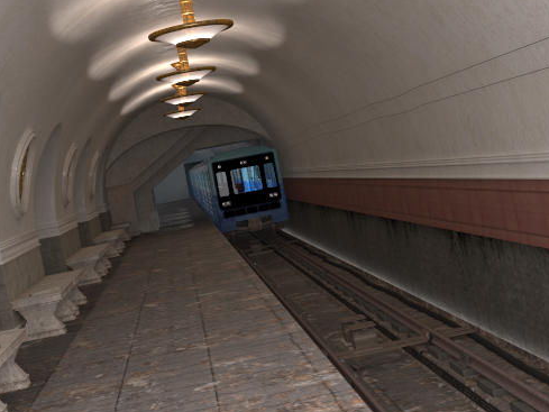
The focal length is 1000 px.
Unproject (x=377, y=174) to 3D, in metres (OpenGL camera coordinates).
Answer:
(1.74, 0.53, -16.76)

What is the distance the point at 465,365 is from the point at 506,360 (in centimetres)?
52

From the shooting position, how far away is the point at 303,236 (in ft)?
98.3

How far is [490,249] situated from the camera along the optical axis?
464 inches

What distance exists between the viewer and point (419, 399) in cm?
1063

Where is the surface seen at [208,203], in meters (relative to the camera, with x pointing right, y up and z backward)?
(-2.43, 0.09, -36.58)

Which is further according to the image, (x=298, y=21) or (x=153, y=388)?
(x=298, y=21)

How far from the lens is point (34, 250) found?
48.1 feet

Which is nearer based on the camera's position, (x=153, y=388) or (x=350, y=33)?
(x=153, y=388)

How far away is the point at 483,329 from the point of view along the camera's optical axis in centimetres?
1274

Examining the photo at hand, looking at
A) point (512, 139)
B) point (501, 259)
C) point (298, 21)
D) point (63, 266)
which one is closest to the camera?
point (512, 139)

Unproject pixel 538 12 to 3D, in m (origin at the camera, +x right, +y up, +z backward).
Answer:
(2.12, 1.55, -7.94)

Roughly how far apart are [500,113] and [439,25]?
3.64 ft

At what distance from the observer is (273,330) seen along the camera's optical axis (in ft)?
31.7

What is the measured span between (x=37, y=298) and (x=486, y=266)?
17.8 ft

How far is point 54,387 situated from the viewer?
8848 mm

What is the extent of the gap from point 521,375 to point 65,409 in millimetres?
4832

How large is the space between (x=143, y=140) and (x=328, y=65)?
15.7m

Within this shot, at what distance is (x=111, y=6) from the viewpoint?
39.9 feet

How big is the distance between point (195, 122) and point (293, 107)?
8582 mm

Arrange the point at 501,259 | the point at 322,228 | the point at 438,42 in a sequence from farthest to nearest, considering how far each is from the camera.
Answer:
the point at 322,228 > the point at 501,259 > the point at 438,42

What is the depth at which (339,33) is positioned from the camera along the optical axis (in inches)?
534

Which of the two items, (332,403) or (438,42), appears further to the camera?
(438,42)
